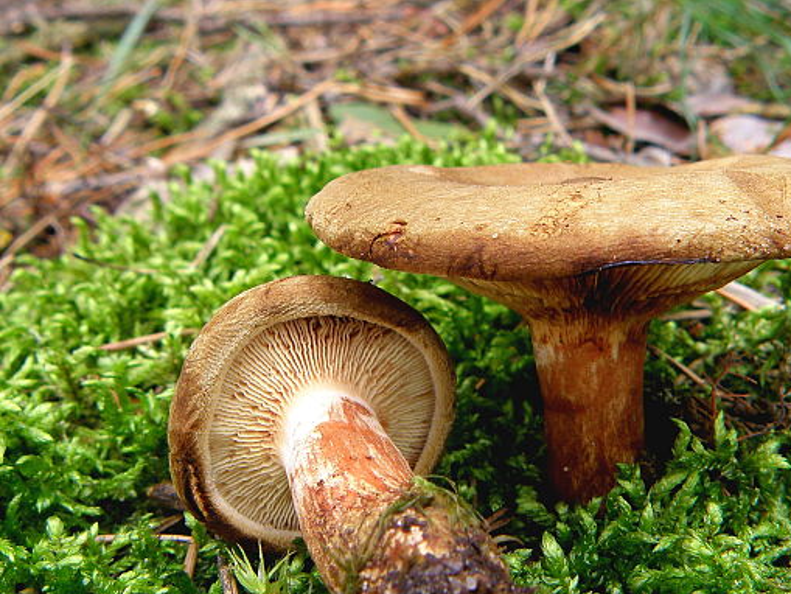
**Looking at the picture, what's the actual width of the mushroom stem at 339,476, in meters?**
0.017

